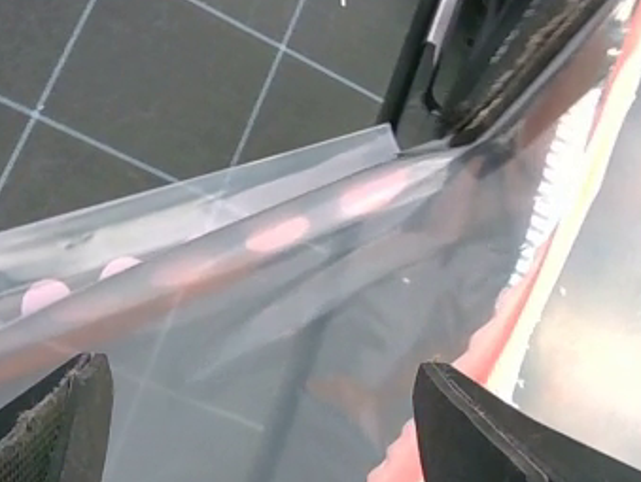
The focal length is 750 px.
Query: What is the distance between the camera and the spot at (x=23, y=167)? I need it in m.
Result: 0.386 m
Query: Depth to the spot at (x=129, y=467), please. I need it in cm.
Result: 38.1 cm
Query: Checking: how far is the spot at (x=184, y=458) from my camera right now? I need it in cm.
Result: 39.2 cm
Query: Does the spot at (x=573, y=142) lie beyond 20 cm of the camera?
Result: No
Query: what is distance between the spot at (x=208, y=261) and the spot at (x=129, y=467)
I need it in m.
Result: 0.118 m
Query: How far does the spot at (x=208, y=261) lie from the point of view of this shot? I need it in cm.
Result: 40.9 cm
